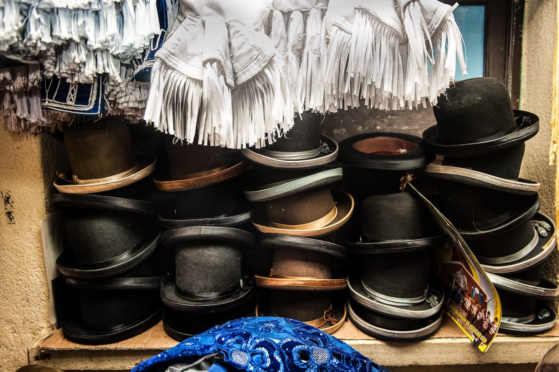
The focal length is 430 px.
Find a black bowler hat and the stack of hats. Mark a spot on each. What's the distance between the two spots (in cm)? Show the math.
Black bowler hat: pixel (487, 171), depth ≈ 105.8 cm
Stack of hats: pixel (107, 237), depth ≈ 104.9 cm
Gap across the image ≈ 93.9 cm
Depth gap = 105.8 − 104.9 = 0.9 cm
Straight-line distance = √(gap across the image² + depth gap²) = √(93.9² + 0.9²) = 93.9 cm
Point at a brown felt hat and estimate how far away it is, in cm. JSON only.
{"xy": [102, 157], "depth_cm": 103.8}
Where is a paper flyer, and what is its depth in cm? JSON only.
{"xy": [464, 284], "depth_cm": 110.8}
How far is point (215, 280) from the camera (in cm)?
104.1
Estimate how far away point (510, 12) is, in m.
1.267
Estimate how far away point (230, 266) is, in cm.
105.4
